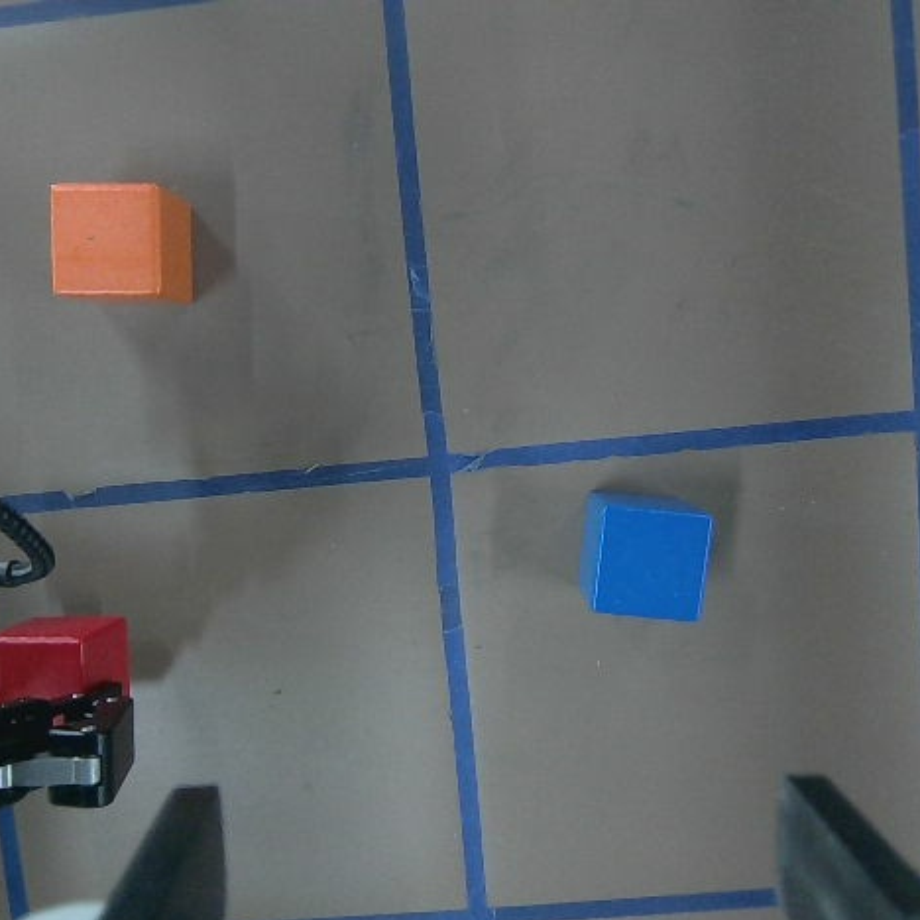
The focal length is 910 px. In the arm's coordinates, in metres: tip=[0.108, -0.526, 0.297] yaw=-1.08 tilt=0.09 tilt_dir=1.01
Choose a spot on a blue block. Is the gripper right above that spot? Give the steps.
Blue block: pixel (647, 545)
Where the gripper would land: (480, 567)
Offset right in the image ≈ 0.073 m
Offset up in the image ≈ 0.016 m
Image right, in the arm's axes = (cos(yaw), sin(yaw)) = (cos(-1.08), sin(-1.08)) = (0.471, -0.882)
Image up, in the arm's axes = (-sin(yaw), cos(yaw)) = (0.882, 0.471)
Move = offset right * image right + offset up * image up = 0.073 * (0.471, -0.882) + 0.016 * (0.882, 0.471) = (0.048, -0.057) m
New position = tip + move = (0.108, -0.526) + (0.048, -0.057) = (0.156, -0.583) m
Distance to move = sqrt(0.048^2 + (-0.057)^2) = 0.075 m
Lined up (within 0.02 m)? 0.075 >= 0.02, so no
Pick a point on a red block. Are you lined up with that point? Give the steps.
Red block: pixel (54, 657)
Where the gripper would land: (480, 567)
Offset right in the image ≈ -0.183 m
Offset up in the image ≈ -0.026 m
Image right, in the arm's axes = (cos(yaw), sin(yaw)) = (cos(-1.08), sin(-1.08)) = (0.471, -0.882)
Image up, in the arm's axes = (-sin(yaw), cos(yaw)) = (0.882, 0.471)
Move = offset right * image right + offset up * image up = -0.183 * (0.471, -0.882) + (-0.026) * (0.882, 0.471) = (-0.109, 0.149) m
New position = tip + move = (0.108, -0.526) + (-0.109, 0.149) = (-0.001, -0.377) m
Distance to move = sqrt((-0.109)^2 + 0.149^2) = 0.185 m
Lined up (within 0.02 m)? 0.185 >= 0.02, so no
